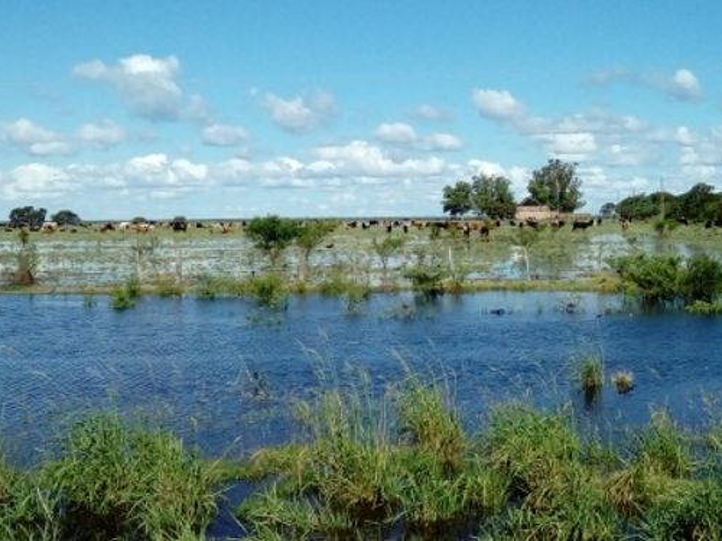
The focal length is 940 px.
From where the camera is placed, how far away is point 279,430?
1620cm

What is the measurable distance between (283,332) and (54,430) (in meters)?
13.0

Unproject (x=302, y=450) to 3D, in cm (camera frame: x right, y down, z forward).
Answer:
(-78, 242, 1263)

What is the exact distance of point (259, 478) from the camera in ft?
44.0

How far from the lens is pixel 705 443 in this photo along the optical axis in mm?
13673

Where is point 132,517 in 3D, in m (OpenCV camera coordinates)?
(-2.78, 3.00, 11.47)

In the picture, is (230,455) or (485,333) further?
(485,333)

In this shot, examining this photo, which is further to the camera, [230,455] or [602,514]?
[230,455]

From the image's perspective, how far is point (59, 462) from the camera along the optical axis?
39.3 ft

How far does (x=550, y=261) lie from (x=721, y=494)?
43.9 metres

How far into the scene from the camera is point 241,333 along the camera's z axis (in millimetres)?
28519

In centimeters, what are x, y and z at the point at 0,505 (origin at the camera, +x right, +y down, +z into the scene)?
(-432, 282, 1133)

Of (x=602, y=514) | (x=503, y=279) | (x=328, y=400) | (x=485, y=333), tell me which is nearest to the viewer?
(x=602, y=514)

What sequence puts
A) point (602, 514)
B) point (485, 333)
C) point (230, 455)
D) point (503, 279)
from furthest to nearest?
point (503, 279) > point (485, 333) > point (230, 455) > point (602, 514)

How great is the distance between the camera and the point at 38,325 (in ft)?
103

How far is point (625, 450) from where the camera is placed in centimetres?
1334

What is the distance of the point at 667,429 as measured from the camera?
12.6m

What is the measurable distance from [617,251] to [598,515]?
50.3 meters

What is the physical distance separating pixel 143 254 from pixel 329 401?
53763 mm

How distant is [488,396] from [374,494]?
731 centimetres

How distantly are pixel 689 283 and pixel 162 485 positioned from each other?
1009 inches

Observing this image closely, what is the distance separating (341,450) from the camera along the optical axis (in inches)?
464

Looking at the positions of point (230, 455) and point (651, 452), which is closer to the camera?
point (651, 452)
